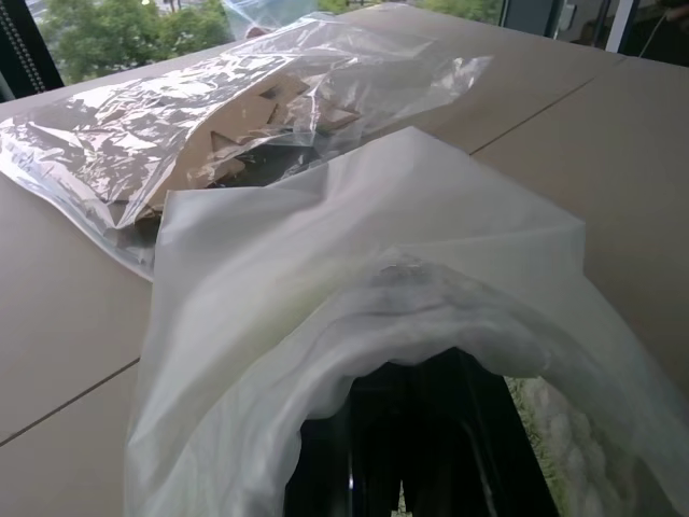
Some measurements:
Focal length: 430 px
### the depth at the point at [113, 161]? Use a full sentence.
Relative to the camera, the point at [113, 161] sits at a depth of 270 mm.

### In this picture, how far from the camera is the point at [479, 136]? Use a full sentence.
The point at [479, 136] is at a depth of 314 mm.

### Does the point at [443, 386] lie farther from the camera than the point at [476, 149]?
No.

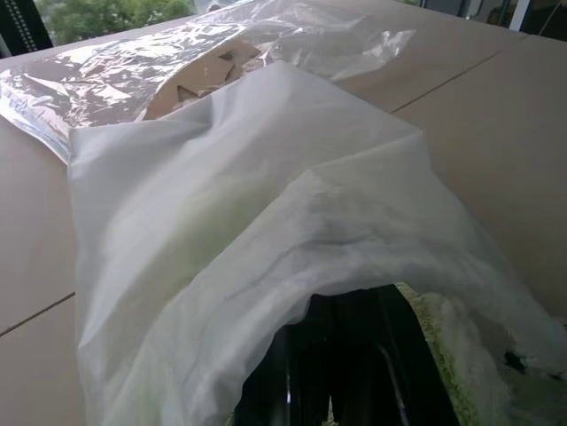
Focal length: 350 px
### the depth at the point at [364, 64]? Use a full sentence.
Relative to the camera, the point at [364, 64] sits at a depth of 328 mm.

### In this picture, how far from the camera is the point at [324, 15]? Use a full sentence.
The point at [324, 15] is at a depth of 377 mm.

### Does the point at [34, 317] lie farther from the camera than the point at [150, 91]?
No.

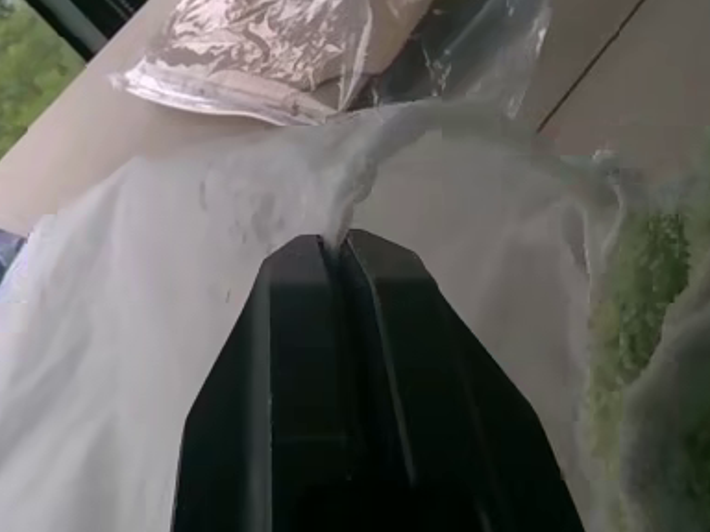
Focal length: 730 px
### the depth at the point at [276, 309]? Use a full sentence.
Relative to the camera, the point at [276, 309] sits at a depth of 74 mm.

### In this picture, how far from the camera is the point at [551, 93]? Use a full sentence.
The point at [551, 93] is at a depth of 254 mm.

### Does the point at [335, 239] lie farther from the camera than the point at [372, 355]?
Yes.

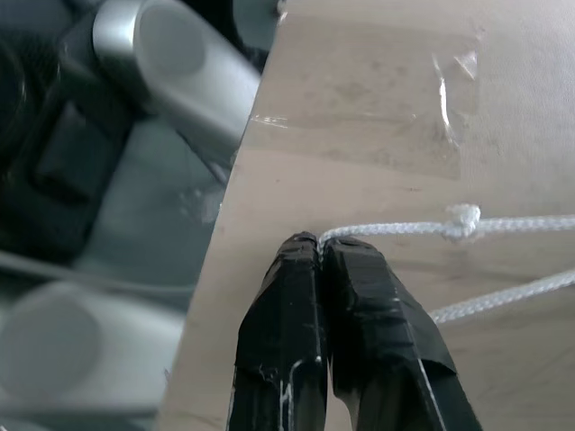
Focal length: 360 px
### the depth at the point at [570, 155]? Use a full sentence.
Relative to the camera, the point at [570, 155] sits at a depth of 111 mm.

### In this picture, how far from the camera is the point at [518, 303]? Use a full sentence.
The point at [518, 303] is at a depth of 96 mm.

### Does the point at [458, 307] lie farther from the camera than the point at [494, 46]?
No.

